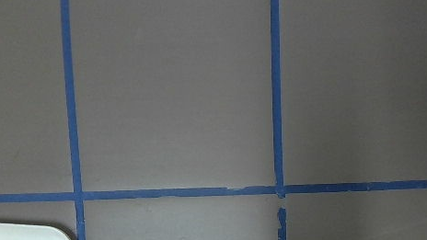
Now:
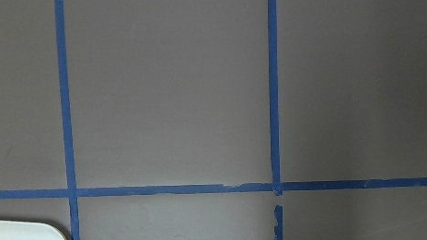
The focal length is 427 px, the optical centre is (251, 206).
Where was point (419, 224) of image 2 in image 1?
[422, 227]
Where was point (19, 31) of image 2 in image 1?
[26, 37]
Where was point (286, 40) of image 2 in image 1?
[289, 45]
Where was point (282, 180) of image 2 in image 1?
[285, 183]
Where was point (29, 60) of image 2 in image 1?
[36, 65]
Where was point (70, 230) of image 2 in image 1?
[76, 233]
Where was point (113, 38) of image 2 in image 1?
[118, 43]
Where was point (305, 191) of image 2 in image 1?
[309, 194]
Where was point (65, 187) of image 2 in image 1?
[71, 190]
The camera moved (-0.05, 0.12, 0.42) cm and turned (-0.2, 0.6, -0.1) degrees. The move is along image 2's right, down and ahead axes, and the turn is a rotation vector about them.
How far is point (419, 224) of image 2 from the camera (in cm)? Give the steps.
Same point in image 1: (422, 227)
Lens distortion: small
With the camera's turn undone = (422, 227) rotated by (0.2, -0.6, 0.1) degrees = (417, 226)
Disparity in x = 417 − 419 = -2 px, too small to triangulate
Depth ≈ 50.8 cm
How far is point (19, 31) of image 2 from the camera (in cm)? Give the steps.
Same point in image 1: (26, 37)
Lens distortion: small
With the camera's turn undone = (26, 37) rotated by (0.2, -0.6, 0.1) degrees = (20, 34)
Disparity in y = 34 − 31 = 3 px, too small to triangulate
Depth ≈ 48.3 cm
